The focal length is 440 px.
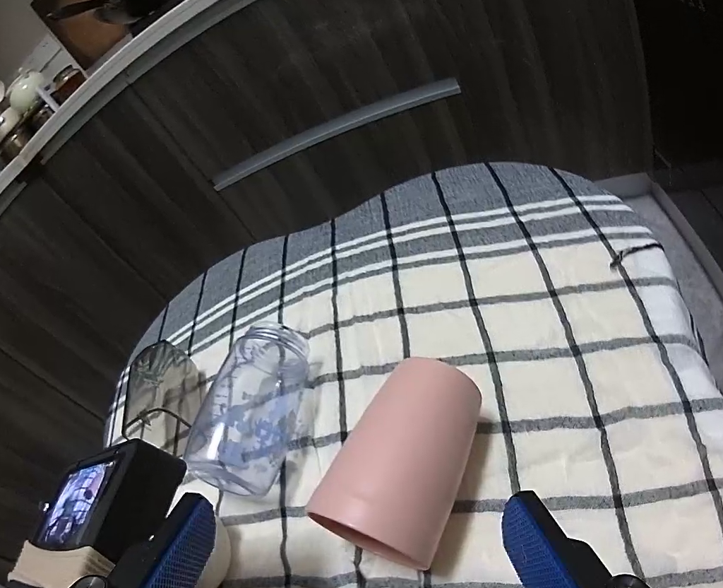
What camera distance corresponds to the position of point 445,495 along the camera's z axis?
20.1cm

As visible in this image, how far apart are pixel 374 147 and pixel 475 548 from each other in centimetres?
85.6

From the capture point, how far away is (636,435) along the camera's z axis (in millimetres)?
211

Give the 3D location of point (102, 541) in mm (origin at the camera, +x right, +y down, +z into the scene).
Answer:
(-93, 82, 115)

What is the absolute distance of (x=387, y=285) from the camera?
38.7cm

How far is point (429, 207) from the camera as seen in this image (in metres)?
0.44

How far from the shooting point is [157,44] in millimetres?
719

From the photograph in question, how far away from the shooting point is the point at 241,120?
0.87m

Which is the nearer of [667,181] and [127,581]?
[127,581]

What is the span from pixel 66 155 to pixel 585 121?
1.22 meters

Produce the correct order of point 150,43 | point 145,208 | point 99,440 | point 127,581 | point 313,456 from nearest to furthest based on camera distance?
point 127,581, point 313,456, point 150,43, point 99,440, point 145,208

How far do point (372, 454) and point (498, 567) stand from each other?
99 mm

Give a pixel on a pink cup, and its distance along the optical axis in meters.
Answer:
[398, 459], 0.201 meters

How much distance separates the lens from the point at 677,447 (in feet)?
0.64

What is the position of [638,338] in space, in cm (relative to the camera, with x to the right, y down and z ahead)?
(18.8, 2.2, 25.1)

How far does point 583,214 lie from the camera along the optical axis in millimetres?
347

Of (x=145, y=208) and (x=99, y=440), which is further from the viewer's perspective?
(x=145, y=208)

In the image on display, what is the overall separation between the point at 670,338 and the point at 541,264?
0.394ft
